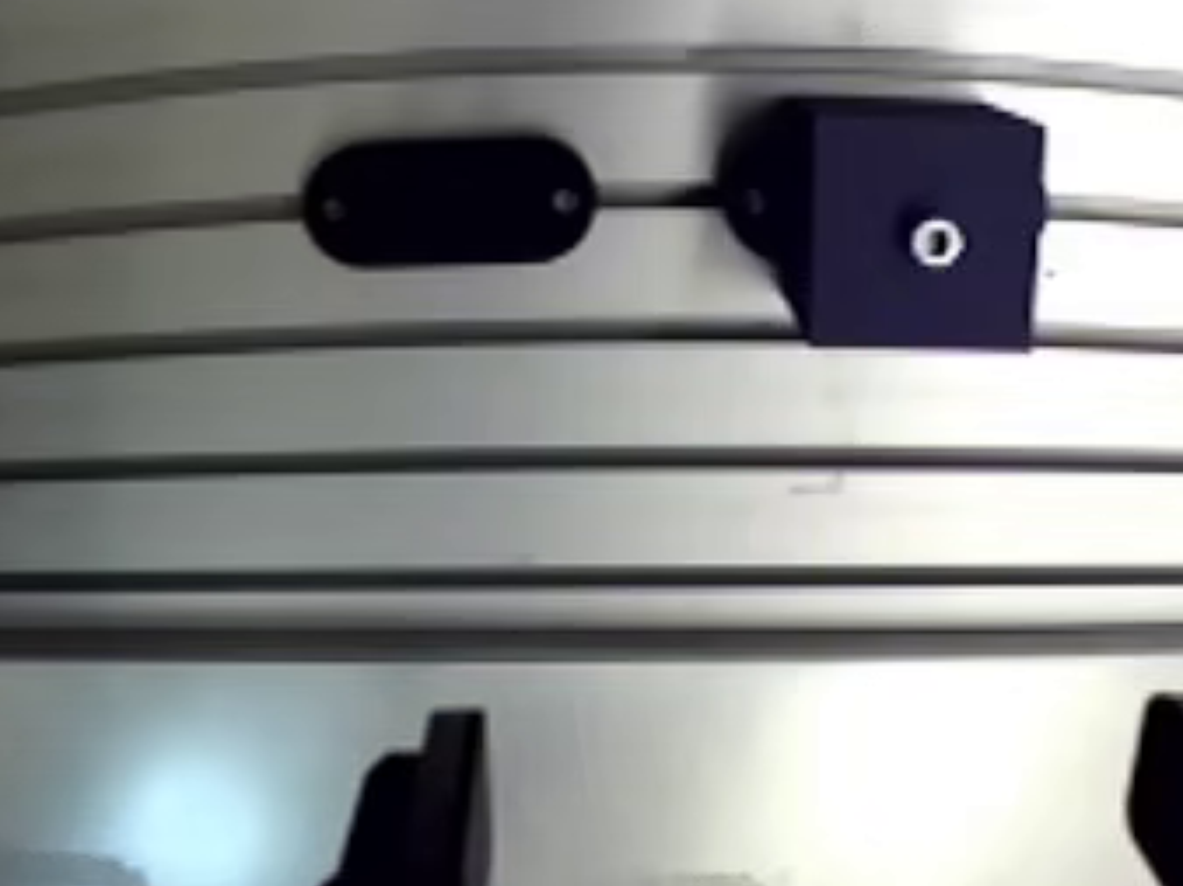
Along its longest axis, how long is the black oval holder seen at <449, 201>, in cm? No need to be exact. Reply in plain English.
In the real world, the longest dimension of the black oval holder seen at <449, 201> is about 11 cm.
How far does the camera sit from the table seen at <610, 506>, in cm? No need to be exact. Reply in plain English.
The distance between the camera and the table seen at <610, 506> comes out to 52 cm.
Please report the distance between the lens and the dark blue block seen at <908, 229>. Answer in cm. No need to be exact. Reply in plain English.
The dark blue block seen at <908, 229> appears at a camera distance of 40 cm.
